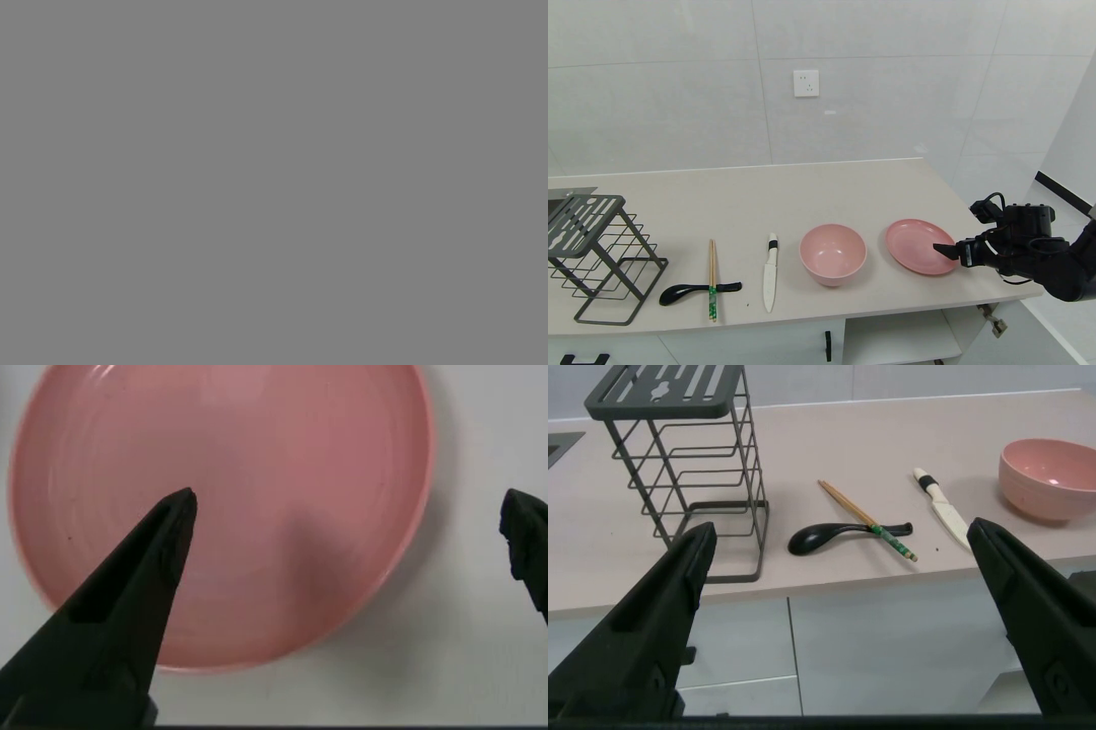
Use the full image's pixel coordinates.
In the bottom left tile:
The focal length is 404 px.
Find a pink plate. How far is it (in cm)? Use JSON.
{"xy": [227, 461], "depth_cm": 18.2}
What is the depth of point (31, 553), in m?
0.165
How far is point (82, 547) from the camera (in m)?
0.175
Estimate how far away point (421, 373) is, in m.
0.160
